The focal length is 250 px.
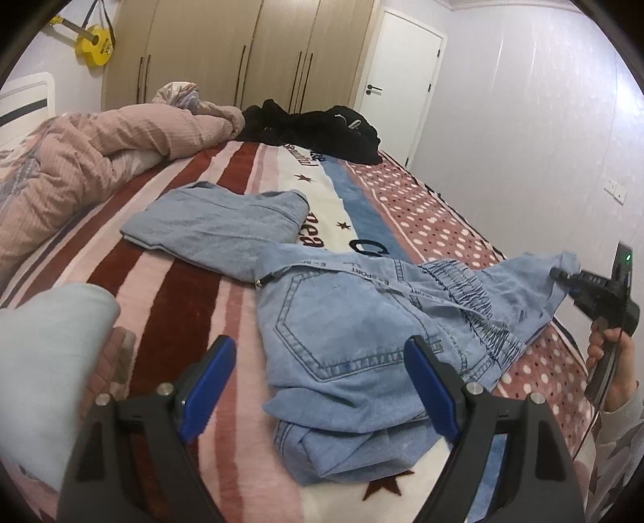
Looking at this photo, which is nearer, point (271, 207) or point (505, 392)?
point (505, 392)

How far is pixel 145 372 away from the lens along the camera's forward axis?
17.0 centimetres

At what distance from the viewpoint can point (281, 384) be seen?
0.152 meters

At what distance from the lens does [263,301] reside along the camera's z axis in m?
0.224

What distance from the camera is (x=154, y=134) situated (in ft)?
1.577

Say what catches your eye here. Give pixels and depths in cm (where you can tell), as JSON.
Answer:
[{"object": "bed", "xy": [193, 289], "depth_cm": 25.9}, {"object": "wardrobe", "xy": [242, 48]}, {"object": "pink quilt", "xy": [81, 161]}, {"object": "yellow toy guitar", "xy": [94, 44]}]

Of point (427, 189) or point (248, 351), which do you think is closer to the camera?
point (248, 351)

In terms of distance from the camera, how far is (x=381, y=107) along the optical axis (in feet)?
7.014

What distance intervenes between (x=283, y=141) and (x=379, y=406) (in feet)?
3.148

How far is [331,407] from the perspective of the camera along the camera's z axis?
0.453 ft

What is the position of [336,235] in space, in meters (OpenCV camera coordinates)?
(0.027, -0.060, 0.413)

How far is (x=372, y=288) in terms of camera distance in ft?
0.686

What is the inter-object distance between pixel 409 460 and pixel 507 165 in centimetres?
207.0

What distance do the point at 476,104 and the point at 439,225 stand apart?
80.35 inches

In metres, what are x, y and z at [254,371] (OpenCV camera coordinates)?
(-0.059, 0.091, 0.203)

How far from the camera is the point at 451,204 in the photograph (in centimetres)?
204.7

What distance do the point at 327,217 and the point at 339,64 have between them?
1739 mm

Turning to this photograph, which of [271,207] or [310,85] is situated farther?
[310,85]
